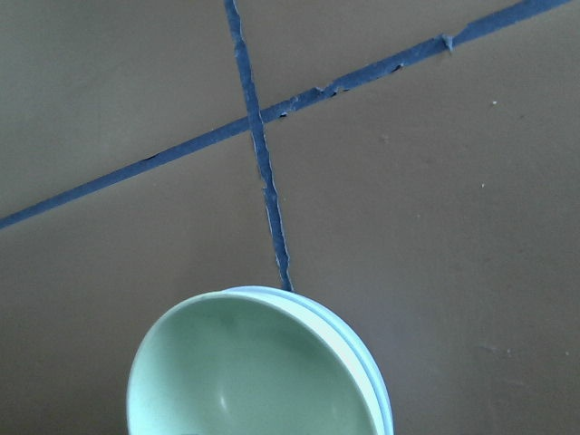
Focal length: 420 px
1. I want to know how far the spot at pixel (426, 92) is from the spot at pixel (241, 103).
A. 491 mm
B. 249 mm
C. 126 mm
C
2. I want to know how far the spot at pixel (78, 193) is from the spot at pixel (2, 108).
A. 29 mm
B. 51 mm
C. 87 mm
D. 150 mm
D
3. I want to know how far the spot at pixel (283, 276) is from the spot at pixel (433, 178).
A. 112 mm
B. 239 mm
A
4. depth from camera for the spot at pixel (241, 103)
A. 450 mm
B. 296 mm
B
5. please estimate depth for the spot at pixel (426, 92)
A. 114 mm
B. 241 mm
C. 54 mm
B
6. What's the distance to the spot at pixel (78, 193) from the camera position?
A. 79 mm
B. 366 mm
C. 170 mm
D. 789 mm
B
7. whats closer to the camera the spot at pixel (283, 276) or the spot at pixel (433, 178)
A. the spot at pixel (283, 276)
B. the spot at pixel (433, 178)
B
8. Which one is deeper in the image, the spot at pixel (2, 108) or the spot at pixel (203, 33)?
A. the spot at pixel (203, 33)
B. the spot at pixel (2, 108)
B
